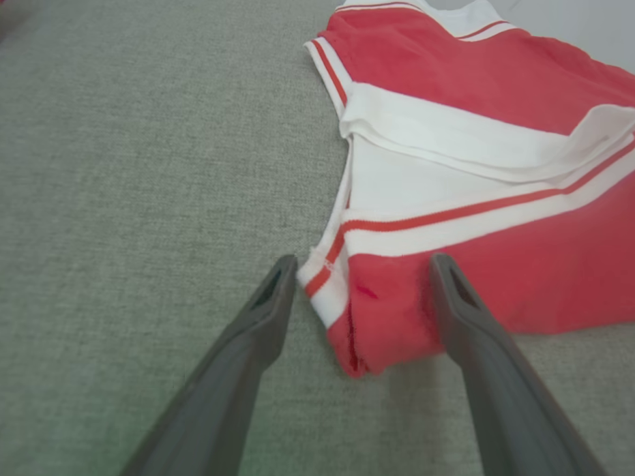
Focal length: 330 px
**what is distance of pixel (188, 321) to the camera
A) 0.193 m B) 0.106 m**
B

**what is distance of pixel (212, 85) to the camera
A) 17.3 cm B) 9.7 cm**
A

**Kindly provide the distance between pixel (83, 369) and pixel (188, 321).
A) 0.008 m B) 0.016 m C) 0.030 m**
C

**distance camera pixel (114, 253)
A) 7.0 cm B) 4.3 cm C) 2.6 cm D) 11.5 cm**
D

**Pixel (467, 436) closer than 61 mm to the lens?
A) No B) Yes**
A

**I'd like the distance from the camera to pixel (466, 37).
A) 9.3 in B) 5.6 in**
A

